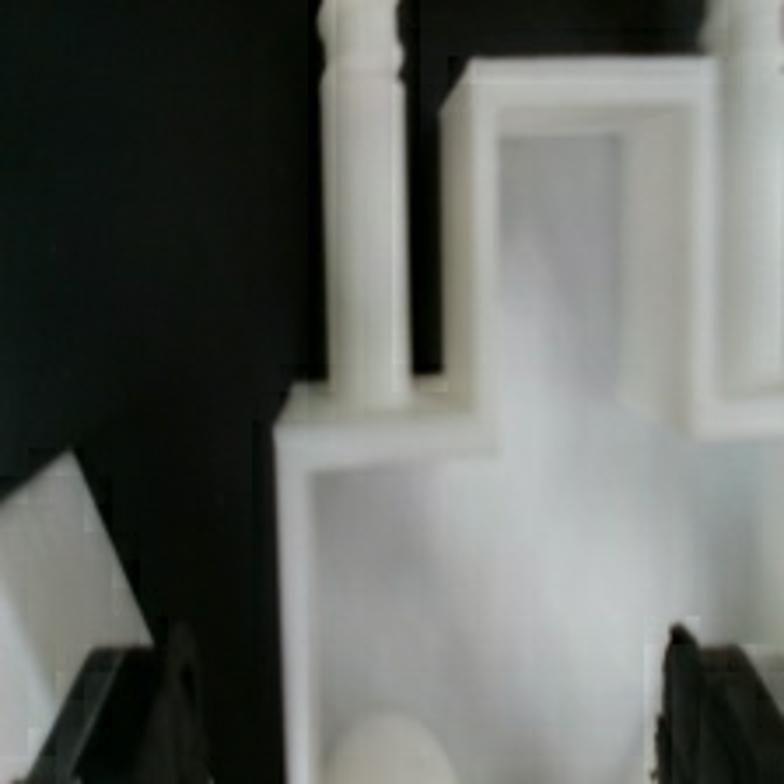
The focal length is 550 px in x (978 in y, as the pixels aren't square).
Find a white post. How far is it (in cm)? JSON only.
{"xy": [362, 176], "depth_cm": 9.3}
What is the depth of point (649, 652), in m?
0.122
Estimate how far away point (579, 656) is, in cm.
12.1
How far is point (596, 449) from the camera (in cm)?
11.8
